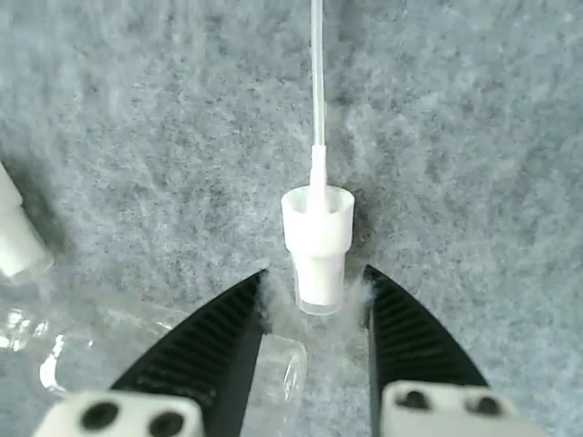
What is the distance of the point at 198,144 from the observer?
0.446 ft

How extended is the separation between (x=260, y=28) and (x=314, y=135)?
3.5 centimetres

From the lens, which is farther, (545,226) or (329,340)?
(329,340)

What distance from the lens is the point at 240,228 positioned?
0.487 feet

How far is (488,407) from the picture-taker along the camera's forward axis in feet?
0.242

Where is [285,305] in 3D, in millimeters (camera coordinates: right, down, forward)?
(-2, 34, 162)

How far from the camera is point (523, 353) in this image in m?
0.164

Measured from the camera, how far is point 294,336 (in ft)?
0.552

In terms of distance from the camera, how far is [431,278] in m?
0.153

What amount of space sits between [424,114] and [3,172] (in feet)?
0.460

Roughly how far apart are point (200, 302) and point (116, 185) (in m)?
0.055

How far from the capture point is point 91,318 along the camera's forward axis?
17.0cm

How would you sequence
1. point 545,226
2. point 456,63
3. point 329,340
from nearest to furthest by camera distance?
point 456,63
point 545,226
point 329,340

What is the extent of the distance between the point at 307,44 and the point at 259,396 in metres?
0.146

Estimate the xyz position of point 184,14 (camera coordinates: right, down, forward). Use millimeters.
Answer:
(-31, -59, 119)

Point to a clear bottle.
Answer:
(273, 364)

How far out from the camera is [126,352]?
0.582ft
